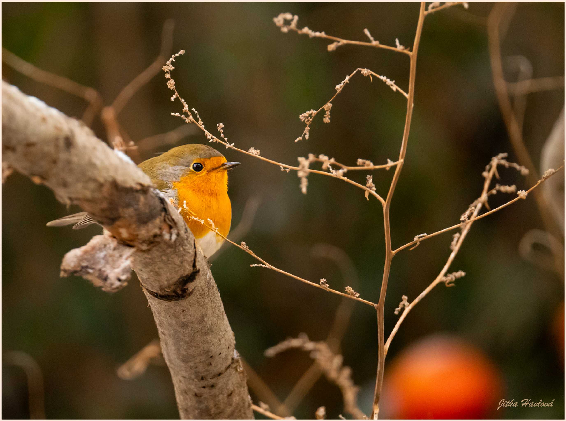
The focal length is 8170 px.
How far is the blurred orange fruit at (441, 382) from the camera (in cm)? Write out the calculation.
Edge pixels: (384, 385), (501, 385)
Actual size ≈ 6.6 cm
Size in pixels = 501 − 384 = 117 px
Depth = focal length × actual size / size in pixels = 8170 × 6.6 / 117 = 460.9 cm
